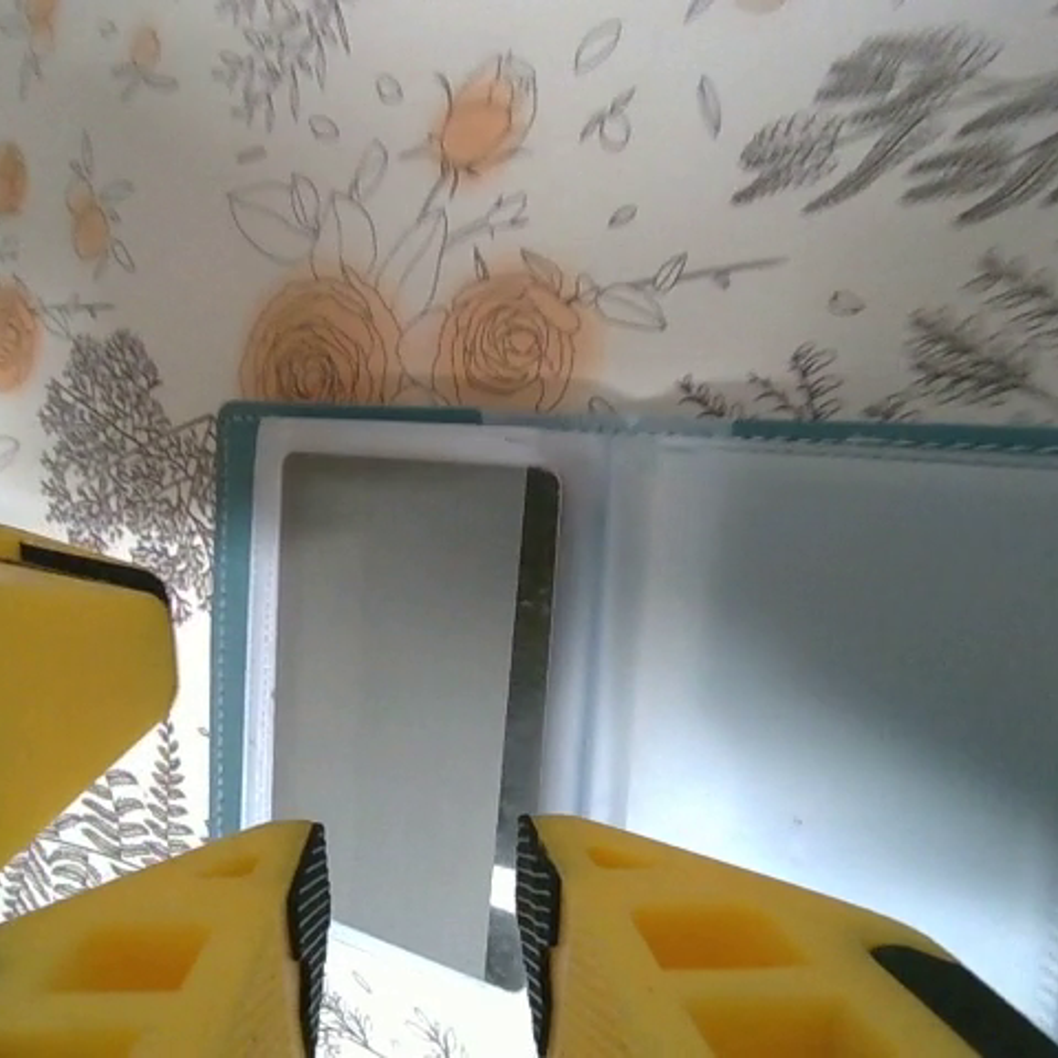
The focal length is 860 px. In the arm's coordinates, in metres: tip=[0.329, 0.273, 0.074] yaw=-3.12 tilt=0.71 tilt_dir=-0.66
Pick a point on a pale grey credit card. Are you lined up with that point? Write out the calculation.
Pale grey credit card: pixel (395, 684)
Where the gripper would land if it went straight down: (593, 751)
Gap right in the image: about -0.038 m
Gap up in the image: about 0.006 m
Image right, in the arm's axes = (cos(yaw), sin(yaw)) = (cos(-3.12), sin(-3.12)) = (-1.000, -0.022)
Image up, in the arm's axes = (-sin(yaw), cos(yaw)) = (0.022, -1.000)
Move = gap right * image right + gap up * image up = -0.038 * (-1.000, -0.022) + 0.006 * (0.022, -1.000) = (0.038, -0.005) m
Target = tip + move = (0.329, 0.273) + (0.038, -0.005) = (0.367, 0.268) m
Distance to move = sqrt(0.038^2 + (-0.005)^2) = 0.038 m
Lined up (within 0.02 m)? 0.038 >= 0.02, so no
